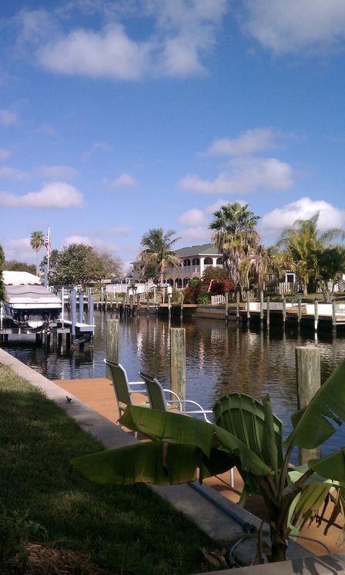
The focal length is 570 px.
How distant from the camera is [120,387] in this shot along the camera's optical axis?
7.82 m

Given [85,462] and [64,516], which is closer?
[85,462]

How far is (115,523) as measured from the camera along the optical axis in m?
4.28

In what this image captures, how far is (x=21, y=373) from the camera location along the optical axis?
12789 mm

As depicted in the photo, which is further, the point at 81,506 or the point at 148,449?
the point at 81,506

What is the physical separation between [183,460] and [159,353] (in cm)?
2397

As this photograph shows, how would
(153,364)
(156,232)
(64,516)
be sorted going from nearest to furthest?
(64,516), (153,364), (156,232)

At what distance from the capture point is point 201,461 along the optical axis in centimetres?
357

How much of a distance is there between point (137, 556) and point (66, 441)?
296 centimetres

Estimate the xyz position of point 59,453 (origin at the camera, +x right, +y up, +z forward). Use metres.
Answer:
(-1.21, -1.78, 6.12)

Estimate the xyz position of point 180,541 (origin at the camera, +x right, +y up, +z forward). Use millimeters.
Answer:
(57, -1806, 4063)

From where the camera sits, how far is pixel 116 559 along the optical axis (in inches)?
146

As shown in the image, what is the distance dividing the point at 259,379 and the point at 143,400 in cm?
862

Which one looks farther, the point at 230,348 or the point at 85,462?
the point at 230,348

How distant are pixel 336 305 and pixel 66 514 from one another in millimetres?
33912

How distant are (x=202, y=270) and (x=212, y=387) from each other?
197ft

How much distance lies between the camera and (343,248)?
174 ft

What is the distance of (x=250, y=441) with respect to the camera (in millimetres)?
3983

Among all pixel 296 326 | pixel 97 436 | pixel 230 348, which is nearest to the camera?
pixel 97 436

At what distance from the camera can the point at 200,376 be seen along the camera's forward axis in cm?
2001

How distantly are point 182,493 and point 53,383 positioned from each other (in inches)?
290

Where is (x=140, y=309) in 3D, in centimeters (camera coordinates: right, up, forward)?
(-380, -262, 6783)

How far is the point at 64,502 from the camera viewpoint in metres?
4.61
